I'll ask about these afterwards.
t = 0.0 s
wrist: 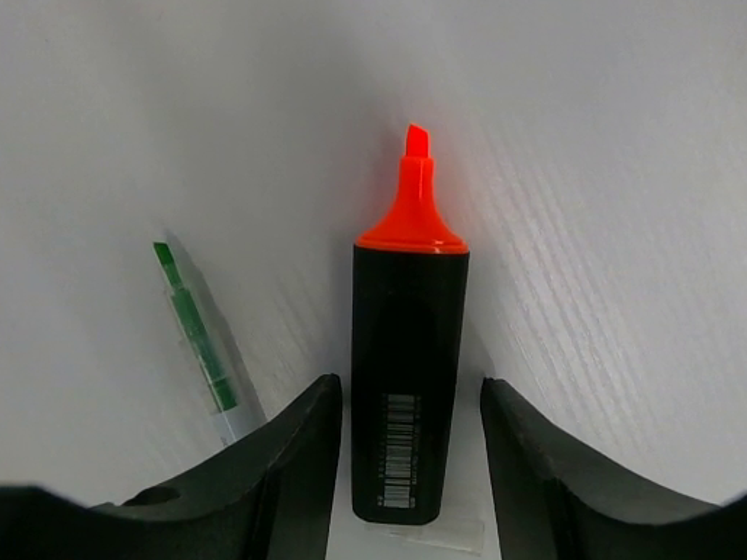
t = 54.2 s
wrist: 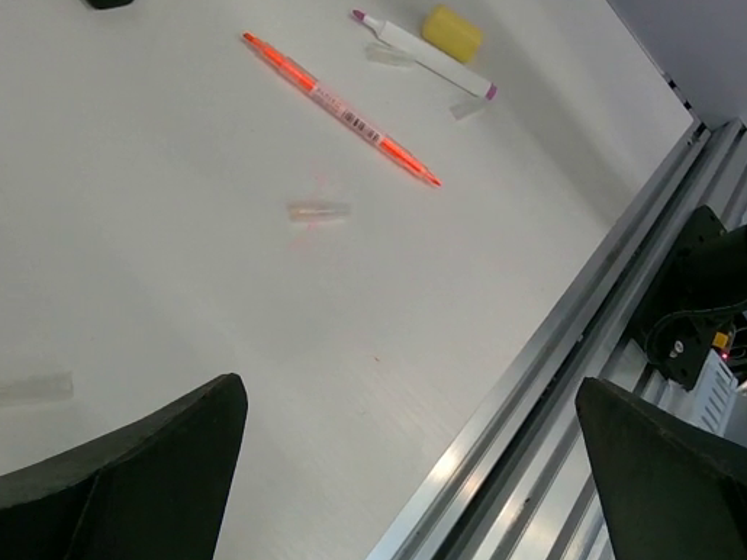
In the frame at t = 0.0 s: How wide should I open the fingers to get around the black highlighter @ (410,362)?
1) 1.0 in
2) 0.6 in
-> 1
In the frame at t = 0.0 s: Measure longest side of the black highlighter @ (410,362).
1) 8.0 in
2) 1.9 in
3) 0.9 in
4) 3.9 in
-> 4
